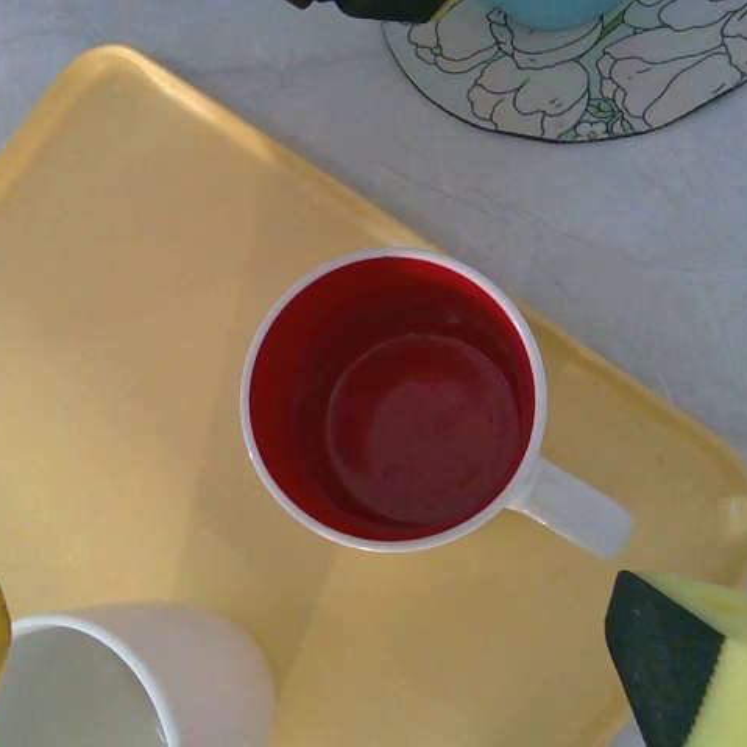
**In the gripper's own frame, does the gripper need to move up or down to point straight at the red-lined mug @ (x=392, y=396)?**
Down.

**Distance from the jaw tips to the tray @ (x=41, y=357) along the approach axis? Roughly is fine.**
21 cm.

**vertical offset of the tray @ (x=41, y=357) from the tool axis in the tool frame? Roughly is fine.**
Down: 6 cm.

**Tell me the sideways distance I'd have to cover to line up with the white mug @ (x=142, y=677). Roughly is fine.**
Left: 4 cm.

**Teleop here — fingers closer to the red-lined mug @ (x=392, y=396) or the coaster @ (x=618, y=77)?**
The red-lined mug.

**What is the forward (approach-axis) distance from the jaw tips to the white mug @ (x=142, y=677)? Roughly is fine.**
3 cm.

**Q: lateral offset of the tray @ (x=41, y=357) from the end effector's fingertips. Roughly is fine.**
Left: 13 cm.

